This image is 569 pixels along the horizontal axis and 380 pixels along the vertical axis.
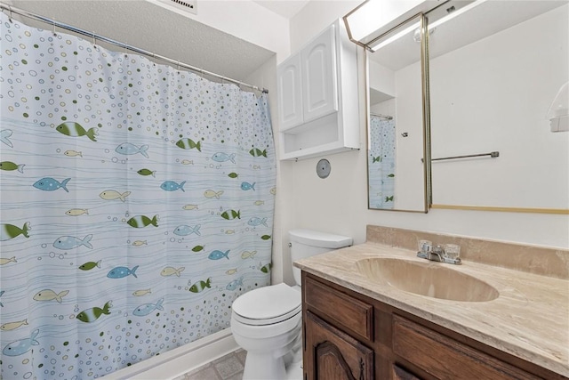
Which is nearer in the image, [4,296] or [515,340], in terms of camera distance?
[515,340]

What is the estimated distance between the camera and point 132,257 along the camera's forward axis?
139cm

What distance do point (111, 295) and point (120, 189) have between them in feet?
2.01

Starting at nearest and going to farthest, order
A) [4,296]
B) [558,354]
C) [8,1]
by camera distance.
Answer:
[558,354], [4,296], [8,1]

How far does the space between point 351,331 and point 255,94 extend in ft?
5.87

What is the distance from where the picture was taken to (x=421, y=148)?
113cm

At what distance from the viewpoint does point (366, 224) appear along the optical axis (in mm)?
1373

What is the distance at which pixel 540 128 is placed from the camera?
2.67 feet

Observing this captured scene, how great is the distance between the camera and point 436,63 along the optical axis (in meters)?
1.08

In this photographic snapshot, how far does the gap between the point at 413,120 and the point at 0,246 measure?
2028mm

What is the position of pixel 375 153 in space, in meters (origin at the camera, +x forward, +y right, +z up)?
(1.33, 0.52, 0.21)

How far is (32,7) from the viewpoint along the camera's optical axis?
131 centimetres

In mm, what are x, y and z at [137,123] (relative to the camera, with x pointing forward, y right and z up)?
(1417, -900, 408)

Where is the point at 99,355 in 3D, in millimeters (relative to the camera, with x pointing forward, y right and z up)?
(1293, -1034, -923)

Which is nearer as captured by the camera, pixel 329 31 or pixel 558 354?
pixel 558 354

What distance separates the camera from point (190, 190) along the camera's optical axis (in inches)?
62.9

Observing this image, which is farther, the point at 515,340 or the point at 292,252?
the point at 292,252

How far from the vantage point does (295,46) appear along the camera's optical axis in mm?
1841

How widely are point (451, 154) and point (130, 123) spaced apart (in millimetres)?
1737

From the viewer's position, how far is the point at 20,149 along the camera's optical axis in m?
1.11

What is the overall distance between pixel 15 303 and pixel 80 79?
1.14 meters

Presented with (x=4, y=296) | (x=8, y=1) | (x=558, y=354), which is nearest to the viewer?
(x=558, y=354)

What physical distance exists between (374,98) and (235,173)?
1088 millimetres
